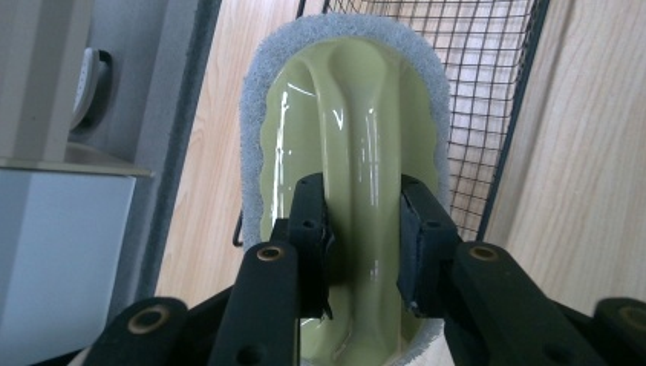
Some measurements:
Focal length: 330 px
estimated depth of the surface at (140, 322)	0.06 m
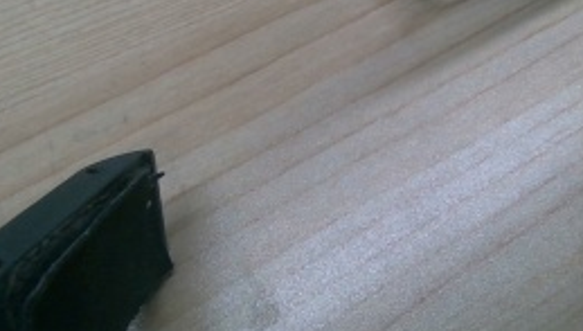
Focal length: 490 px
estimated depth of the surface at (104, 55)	0.12 m
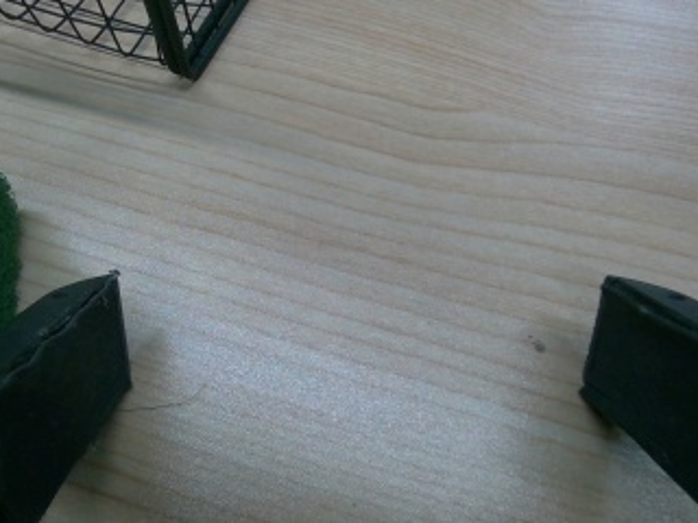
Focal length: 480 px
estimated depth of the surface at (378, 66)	0.14 m
